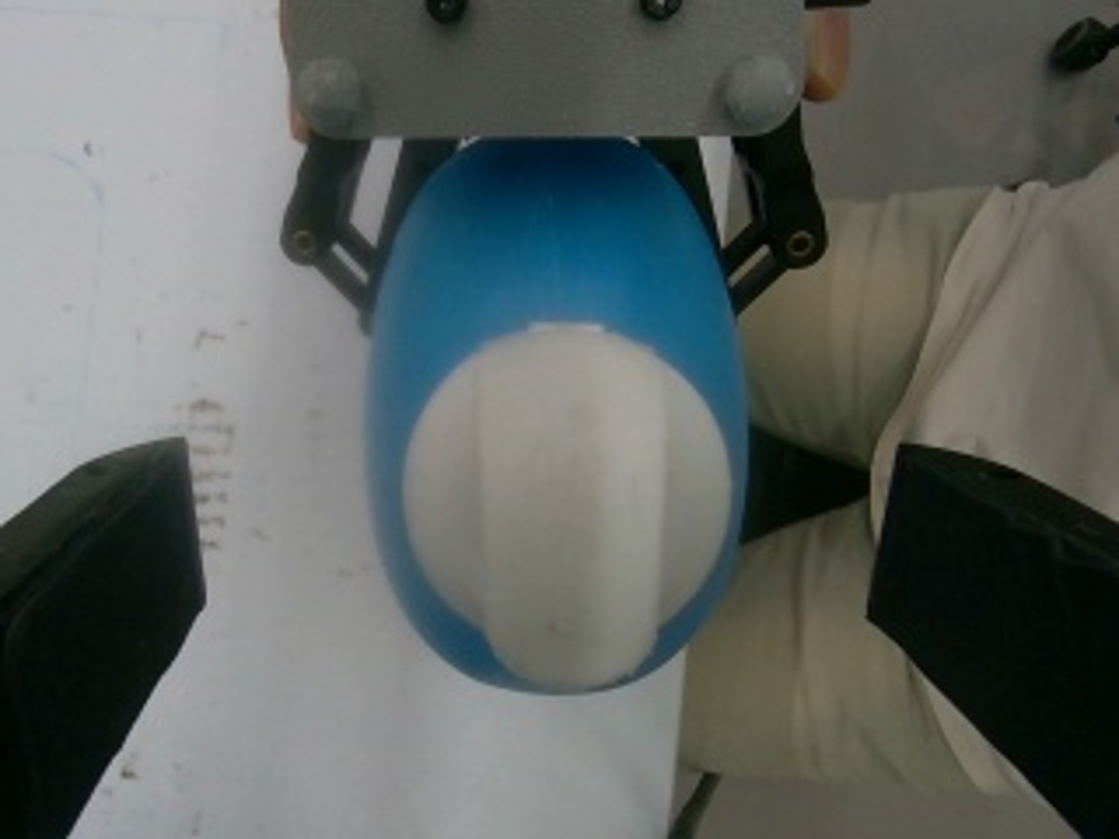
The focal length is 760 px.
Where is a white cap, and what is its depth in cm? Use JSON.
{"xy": [568, 466], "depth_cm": 7.3}
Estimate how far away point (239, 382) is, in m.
0.37
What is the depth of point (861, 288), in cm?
46.9
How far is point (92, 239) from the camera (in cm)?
37.2
